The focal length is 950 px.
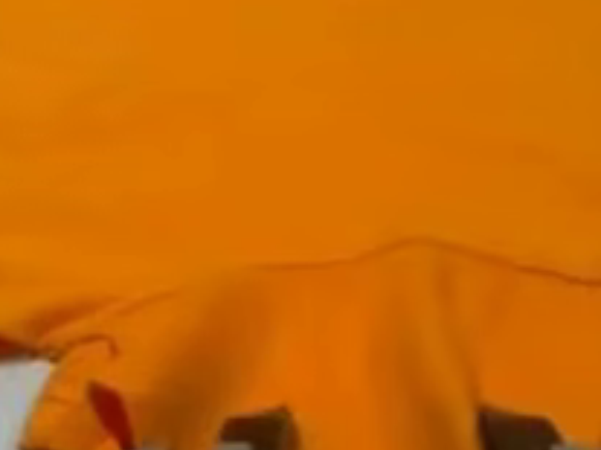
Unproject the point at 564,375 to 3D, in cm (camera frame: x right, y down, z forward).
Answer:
(6.8, 3.9, 24.3)

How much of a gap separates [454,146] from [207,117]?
0.098m

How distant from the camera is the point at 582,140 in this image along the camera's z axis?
1.152 feet

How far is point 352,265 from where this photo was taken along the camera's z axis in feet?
0.906

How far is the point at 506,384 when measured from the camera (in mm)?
242

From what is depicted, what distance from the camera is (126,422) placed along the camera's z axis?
0.715ft

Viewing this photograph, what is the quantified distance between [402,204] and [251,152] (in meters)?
0.066

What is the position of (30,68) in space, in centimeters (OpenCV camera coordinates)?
(-11.9, -7.0, 42.6)

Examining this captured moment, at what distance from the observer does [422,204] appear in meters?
0.316

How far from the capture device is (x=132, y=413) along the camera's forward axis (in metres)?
0.219

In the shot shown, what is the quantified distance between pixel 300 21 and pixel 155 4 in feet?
0.273

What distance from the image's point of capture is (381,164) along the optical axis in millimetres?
340

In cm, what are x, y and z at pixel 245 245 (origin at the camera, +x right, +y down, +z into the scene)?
(-1.7, 0.6, 29.8)

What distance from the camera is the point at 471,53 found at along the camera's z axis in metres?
0.423

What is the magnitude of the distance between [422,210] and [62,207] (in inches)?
4.71

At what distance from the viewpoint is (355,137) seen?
1.174ft
